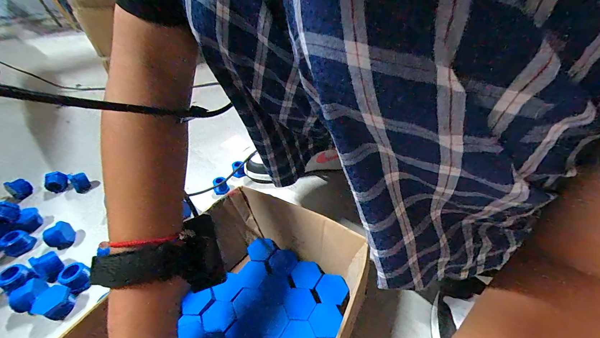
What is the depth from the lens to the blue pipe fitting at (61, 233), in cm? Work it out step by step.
Edge pixels: (42, 235), (76, 235)
Real size across the view ≈ 5.5 cm
Size in the image = 76 - 42 = 34 px
Focal length ≈ 260 px
Depth = focal length · real size / size in the image = 260 · 5.5 / 34 = 42.1 cm
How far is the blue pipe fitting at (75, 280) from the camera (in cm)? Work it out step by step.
Edge pixels: (63, 268), (89, 287)
Real size across the view ≈ 4.5 cm
Size in the image = √((89 - 63)² + (287 - 268)²) = 32 px
Depth = focal length · real size / size in the image = 260 · 4.5 / 32 = 36.6 cm
